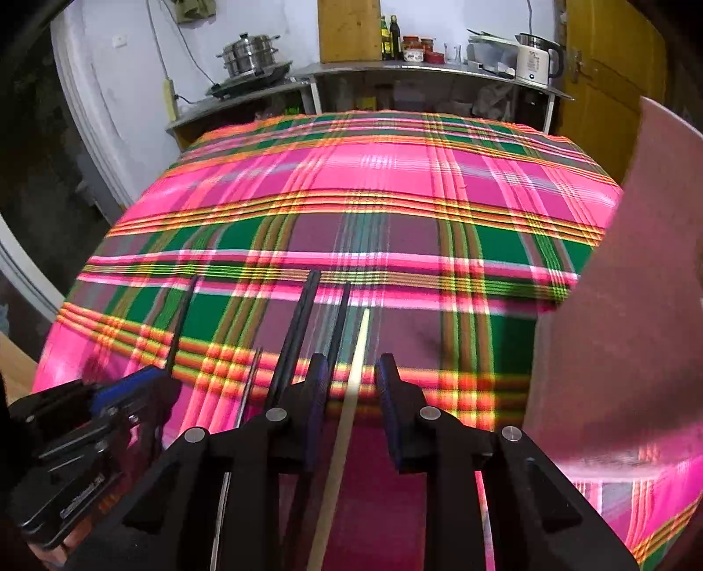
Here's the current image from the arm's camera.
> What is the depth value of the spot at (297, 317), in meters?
0.156 meters
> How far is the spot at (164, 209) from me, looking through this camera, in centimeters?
27.2 centimeters
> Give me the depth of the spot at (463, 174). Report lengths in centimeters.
22.4 centimeters
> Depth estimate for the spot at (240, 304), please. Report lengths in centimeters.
16.8 centimeters
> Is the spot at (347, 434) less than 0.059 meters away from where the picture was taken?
no
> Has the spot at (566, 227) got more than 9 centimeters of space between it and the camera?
yes
